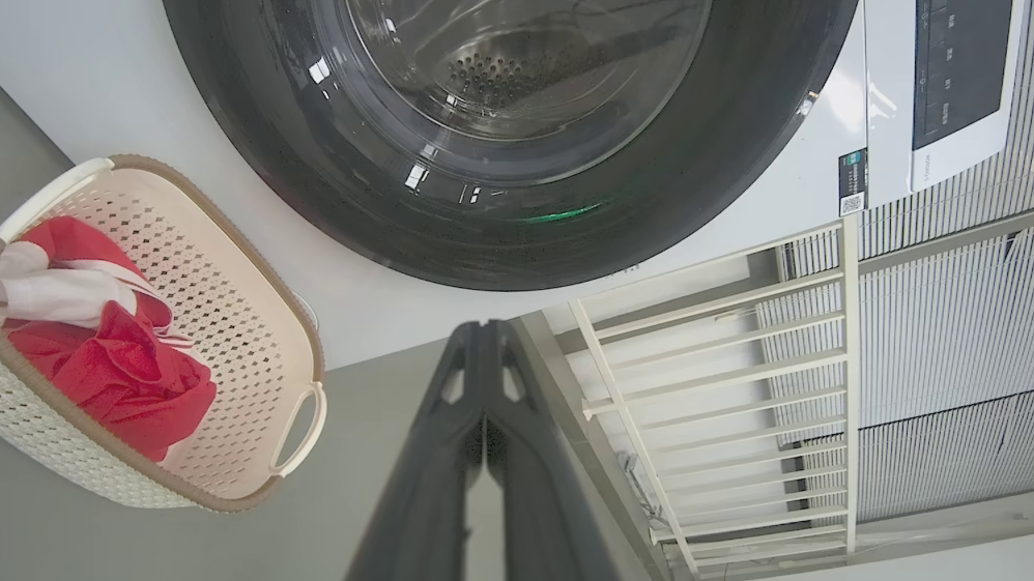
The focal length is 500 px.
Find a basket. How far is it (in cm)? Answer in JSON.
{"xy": [245, 319], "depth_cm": 57.2}
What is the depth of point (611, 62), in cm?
42.6
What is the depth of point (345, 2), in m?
0.420
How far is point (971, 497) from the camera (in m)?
2.401
